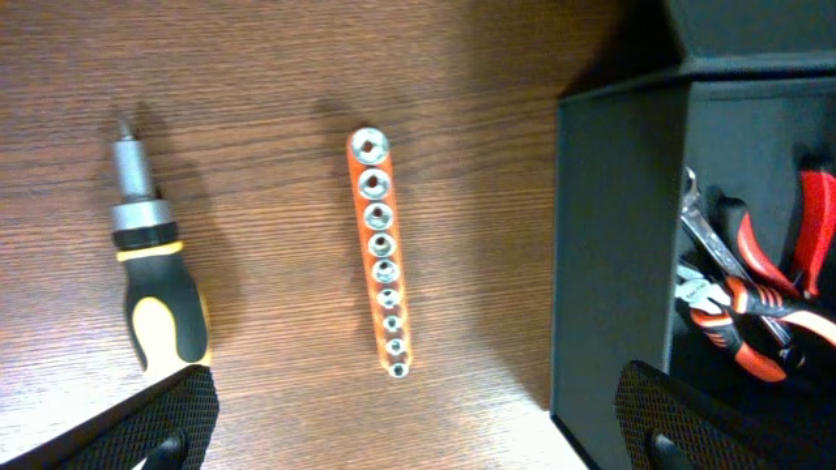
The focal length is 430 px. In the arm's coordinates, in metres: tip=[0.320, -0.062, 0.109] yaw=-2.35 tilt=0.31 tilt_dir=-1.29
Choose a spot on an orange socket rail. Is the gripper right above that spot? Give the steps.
Orange socket rail: pixel (367, 148)
Spot straight below the gripper: (382, 266)
Gap right in the picture: about -0.006 m
Gap up in the picture: about 0.054 m
Picture right, in the arm's axes = (cos(yaw), sin(yaw)) = (cos(-2.35), sin(-2.35)) = (-0.703, -0.711)
Picture up, in the arm's axes = (-sin(yaw), cos(yaw)) = (0.711, -0.703)
Move = gap right * picture right + gap up * picture up = -0.006 * (-0.703, -0.711) + 0.054 * (0.711, -0.703) = (0.043, -0.034) m
Target = tip + move = (0.320, -0.062) + (0.043, -0.034) = (0.363, -0.096) m
Length of the move = sqrt(0.043^2 + (-0.034)^2) = 0.055 m
Lined up (within 0.02 m)? 0.055 >= 0.02, so no
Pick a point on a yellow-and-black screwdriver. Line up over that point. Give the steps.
Yellow-and-black screwdriver: pixel (166, 317)
Spot straight below the gripper: (382, 266)
Gap right in the picture: about -0.090 m
Gap up in the picture: about -0.016 m
Picture right, in the arm's axes = (cos(yaw), sin(yaw)) = (cos(-2.35), sin(-2.35)) = (-0.703, -0.711)
Picture up, in the arm's axes = (-sin(yaw), cos(yaw)) = (0.711, -0.703)
Move = gap right * picture right + gap up * picture up = -0.090 * (-0.703, -0.711) + (-0.016) * (0.711, -0.703) = (0.052, 0.075) m
Target = tip + move = (0.320, -0.062) + (0.052, 0.075) = (0.372, 0.013) m
Length of the move = sqrt(0.052^2 + 0.075^2) = 0.091 m
Lined up before moving (within 0.02 m)? 0.091 >= 0.02, so no
